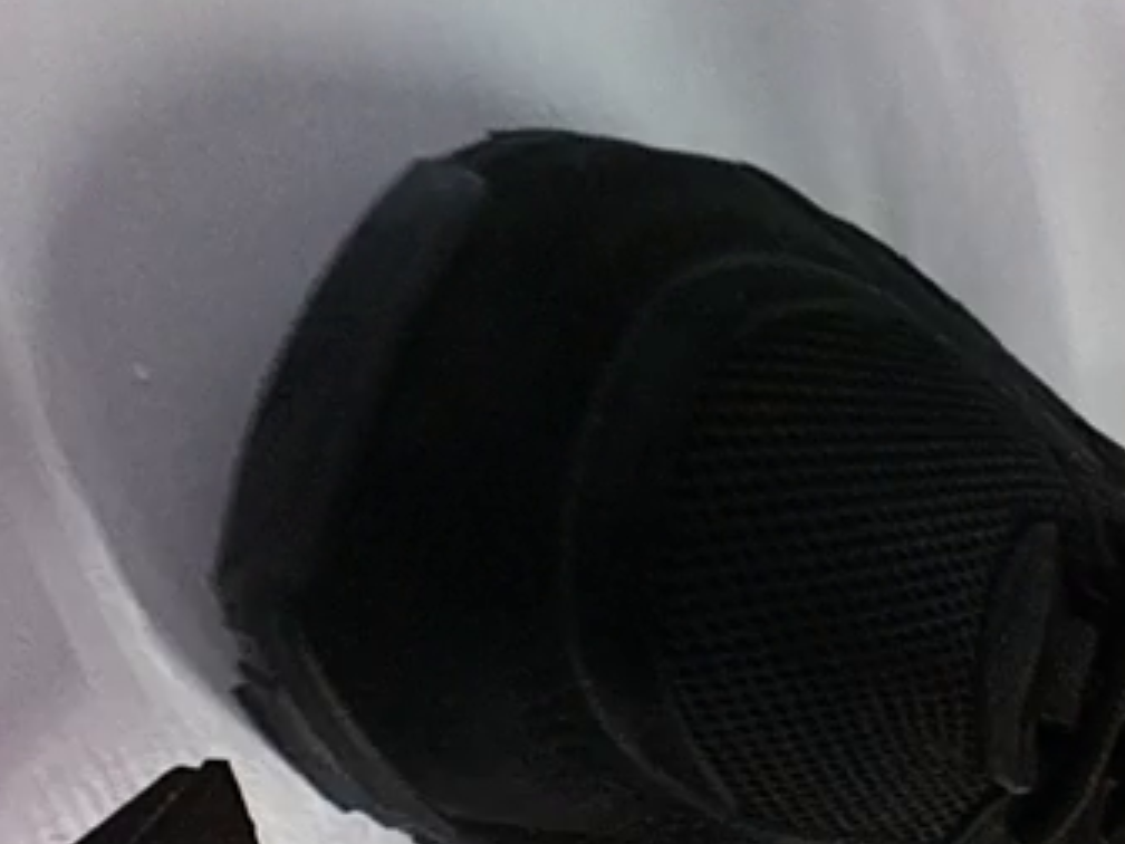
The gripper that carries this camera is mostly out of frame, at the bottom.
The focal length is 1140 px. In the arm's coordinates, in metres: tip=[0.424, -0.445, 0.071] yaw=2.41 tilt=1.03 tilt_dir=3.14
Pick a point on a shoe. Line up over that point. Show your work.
Shoe: pixel (674, 571)
Where the gripper would land: (563, 789)
Error right in the picture ≈ 0.006 m
Error up in the picture ≈ 0.023 m
Picture right, in the arm's axes = (cos(yaw), sin(yaw)) = (cos(2.41), sin(2.41)) = (-0.744, 0.668)
Picture up, in the arm's axes = (-sin(yaw), cos(yaw)) = (-0.668, -0.744)
Move = error right * picture right + error up * picture up = 0.006 * (-0.744, 0.668) + 0.023 * (-0.668, -0.744) = (-0.020, -0.013) m
Goal = tip + move = (0.424, -0.445) + (-0.020, -0.013) = (0.404, -0.458) m
Length of the move = sqrt((-0.020)^2 + (-0.013)^2) = 0.024 m
Lined up before the move (within 0.02 m)? 0.024 >= 0.02, so no
